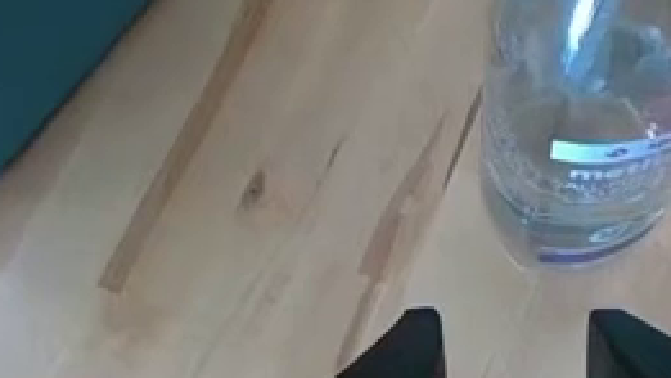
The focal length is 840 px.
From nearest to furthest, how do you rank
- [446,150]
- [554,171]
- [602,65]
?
[602,65] < [554,171] < [446,150]

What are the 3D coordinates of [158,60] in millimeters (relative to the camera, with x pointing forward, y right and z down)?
(438, -88, -65)

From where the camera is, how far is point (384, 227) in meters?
0.385

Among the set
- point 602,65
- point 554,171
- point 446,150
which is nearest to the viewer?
point 602,65

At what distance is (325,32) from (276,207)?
0.319ft

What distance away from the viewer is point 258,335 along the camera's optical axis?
37.4 cm

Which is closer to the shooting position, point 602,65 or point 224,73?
point 602,65

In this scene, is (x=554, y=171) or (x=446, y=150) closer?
(x=554, y=171)

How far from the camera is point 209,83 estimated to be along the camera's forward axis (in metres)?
0.428

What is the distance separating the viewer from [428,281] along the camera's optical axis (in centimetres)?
37.2

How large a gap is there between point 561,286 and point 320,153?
0.428 ft

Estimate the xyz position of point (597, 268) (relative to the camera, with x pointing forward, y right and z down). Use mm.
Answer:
(362, 118, 36)

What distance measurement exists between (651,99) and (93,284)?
0.875 ft

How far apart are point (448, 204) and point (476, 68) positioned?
0.074 m

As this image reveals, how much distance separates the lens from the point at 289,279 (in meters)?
0.382

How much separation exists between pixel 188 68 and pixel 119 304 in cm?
12.3

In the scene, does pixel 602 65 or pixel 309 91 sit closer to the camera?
pixel 602 65

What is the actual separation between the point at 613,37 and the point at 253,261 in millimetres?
214

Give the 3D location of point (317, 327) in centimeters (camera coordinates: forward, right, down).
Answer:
(37.2, -0.7, 6.1)

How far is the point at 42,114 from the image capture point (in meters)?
0.413

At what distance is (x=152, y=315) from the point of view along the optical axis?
385 mm

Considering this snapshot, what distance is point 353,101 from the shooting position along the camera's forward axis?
0.413 m

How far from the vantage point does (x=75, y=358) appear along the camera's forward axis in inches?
15.07
